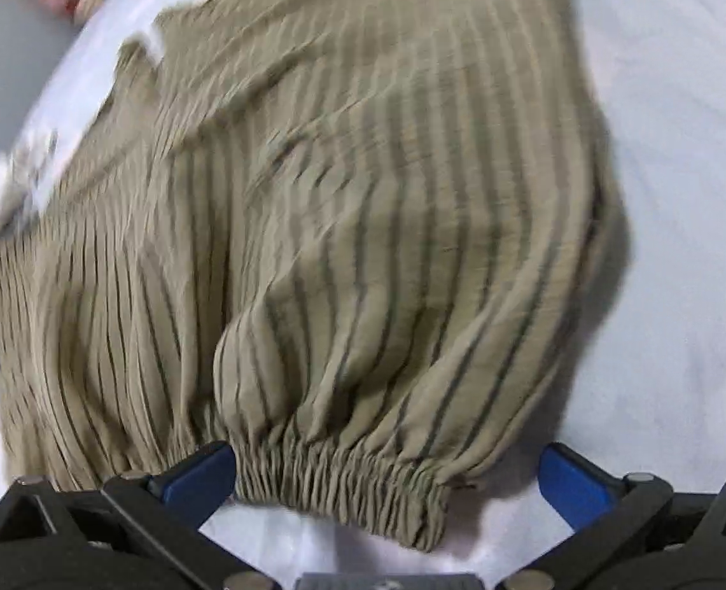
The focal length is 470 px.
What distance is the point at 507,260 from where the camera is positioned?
0.122 meters

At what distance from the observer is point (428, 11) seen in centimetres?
17.8

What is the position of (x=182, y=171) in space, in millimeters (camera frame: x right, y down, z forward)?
(-86, -59, 210)

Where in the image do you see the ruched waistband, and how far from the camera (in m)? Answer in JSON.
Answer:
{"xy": [342, 491], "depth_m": 0.124}

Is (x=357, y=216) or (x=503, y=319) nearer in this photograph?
(x=503, y=319)

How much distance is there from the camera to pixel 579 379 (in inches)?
5.07

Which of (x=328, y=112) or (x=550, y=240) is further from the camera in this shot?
(x=328, y=112)

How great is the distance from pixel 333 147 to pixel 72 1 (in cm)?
224.2

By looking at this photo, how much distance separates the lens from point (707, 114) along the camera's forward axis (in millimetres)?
133

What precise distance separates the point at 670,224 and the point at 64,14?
2.388m

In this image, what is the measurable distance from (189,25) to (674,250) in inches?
13.69

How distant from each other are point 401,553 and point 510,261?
0.093 meters

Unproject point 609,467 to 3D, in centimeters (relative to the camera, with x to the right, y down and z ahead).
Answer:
(6.9, 4.8, 11.5)

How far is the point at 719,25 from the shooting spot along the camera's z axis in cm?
13.9

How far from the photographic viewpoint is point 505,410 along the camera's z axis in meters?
0.111

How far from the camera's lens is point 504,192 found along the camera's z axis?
126 mm

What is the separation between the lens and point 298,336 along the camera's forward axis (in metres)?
0.137

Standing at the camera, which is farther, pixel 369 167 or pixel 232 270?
pixel 232 270
